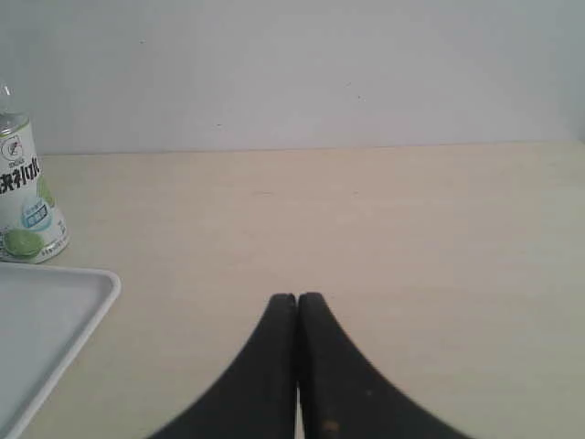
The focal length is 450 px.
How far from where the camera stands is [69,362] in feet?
1.142

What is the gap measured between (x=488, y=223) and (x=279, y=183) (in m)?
0.264

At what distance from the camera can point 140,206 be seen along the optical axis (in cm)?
56.6

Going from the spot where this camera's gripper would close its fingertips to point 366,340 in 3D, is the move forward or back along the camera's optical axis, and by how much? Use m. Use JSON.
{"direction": "forward", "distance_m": 0.244}

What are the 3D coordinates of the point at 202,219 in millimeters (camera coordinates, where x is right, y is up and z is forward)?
(-106, -20, 536)

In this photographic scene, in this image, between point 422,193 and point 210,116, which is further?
point 210,116

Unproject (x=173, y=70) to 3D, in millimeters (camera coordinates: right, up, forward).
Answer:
(-168, 186, 642)

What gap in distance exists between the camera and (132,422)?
30.6 centimetres

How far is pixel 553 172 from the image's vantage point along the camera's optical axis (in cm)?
61.9

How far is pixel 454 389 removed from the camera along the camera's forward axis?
1.062ft

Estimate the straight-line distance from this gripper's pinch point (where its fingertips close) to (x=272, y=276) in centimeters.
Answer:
32.2

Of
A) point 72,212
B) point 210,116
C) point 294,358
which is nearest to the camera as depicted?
point 294,358

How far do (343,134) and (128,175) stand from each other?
1.053 feet

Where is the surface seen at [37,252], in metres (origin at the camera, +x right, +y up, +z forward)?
(-0.254, -0.051, 0.454)

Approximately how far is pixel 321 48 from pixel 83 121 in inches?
14.64

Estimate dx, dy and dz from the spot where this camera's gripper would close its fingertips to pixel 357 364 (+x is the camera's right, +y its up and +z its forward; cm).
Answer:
(1.1, 0.4, -3.8)

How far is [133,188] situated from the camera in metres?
0.605

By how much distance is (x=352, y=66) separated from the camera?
2.077 feet

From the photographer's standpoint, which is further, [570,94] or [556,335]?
[570,94]

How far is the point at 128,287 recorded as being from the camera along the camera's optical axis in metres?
0.430

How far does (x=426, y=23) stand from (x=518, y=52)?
0.136 meters

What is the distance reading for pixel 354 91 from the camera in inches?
25.66

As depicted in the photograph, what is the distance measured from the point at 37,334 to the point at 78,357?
0.049m

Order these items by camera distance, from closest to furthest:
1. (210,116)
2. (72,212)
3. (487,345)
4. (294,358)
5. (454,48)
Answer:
(294,358) → (487,345) → (72,212) → (454,48) → (210,116)

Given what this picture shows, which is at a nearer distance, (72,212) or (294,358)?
(294,358)

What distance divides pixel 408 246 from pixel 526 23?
35.8 centimetres

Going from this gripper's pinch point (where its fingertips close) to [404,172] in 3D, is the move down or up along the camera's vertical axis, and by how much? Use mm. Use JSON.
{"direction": "up", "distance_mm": 75}
